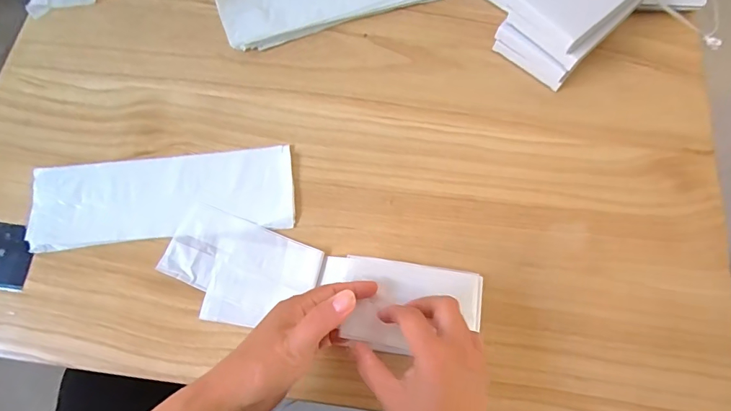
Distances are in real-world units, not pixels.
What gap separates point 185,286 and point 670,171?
1.644ft

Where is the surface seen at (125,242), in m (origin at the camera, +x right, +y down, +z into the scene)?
(-0.231, 0.036, 0.407)

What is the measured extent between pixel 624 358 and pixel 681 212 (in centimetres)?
16.1

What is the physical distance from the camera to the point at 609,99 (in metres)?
0.46

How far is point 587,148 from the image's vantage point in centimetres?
44.2

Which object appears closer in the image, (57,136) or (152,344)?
(152,344)

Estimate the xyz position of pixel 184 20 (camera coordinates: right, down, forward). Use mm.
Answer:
(-211, -215, 490)

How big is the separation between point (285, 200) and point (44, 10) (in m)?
0.38

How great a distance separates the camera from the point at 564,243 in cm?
41.2

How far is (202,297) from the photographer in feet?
1.30

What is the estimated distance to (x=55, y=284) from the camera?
395 millimetres

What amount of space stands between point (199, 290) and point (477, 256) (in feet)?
0.88

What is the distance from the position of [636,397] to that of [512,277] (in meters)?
0.15

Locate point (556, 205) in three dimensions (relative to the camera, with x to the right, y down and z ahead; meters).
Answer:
(0.192, 0.000, 0.423)

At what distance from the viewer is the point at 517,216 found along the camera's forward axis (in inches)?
16.64

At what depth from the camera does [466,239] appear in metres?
0.41

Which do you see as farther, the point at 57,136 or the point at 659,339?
the point at 57,136

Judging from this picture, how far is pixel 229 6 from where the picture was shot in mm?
462

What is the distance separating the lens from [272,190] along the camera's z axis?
42.4 centimetres

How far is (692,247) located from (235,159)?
18.16 inches

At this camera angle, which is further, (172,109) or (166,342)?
(172,109)
